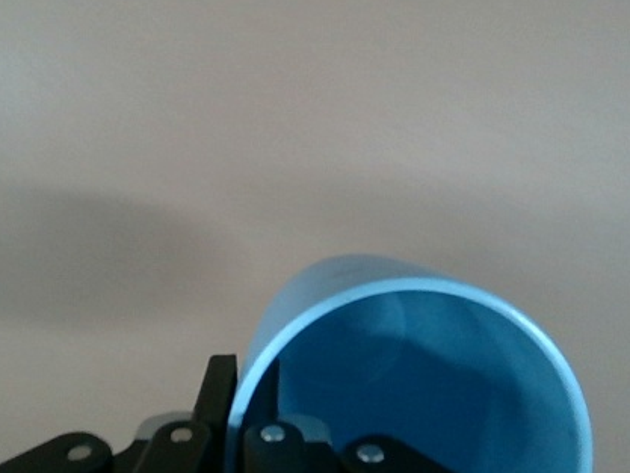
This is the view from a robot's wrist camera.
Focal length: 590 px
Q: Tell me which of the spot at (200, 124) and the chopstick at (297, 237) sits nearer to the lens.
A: I don't see the chopstick anywhere in the frame.
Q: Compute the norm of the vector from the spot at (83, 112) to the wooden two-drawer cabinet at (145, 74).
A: No wooden two-drawer cabinet in view, so I can't say.
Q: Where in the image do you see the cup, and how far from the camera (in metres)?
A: (425, 398), 0.209 m
